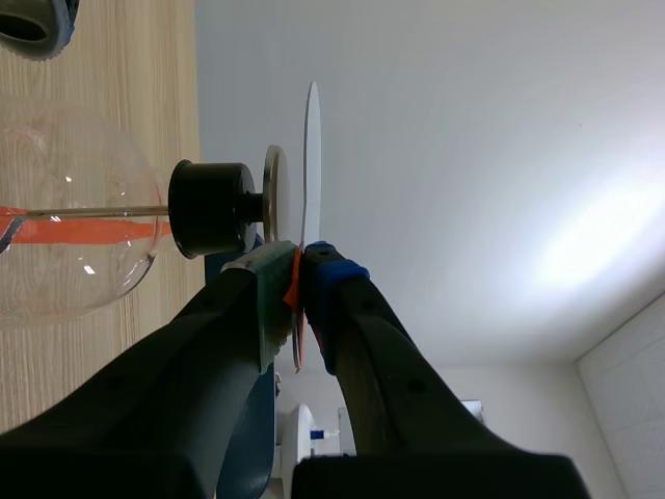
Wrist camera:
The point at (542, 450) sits 251.3 cm from the camera.
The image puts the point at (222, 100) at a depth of 105.6 cm.
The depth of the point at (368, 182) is 135.9 cm.
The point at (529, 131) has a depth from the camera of 121.1 cm.
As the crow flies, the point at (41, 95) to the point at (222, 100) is 86.9 cm.
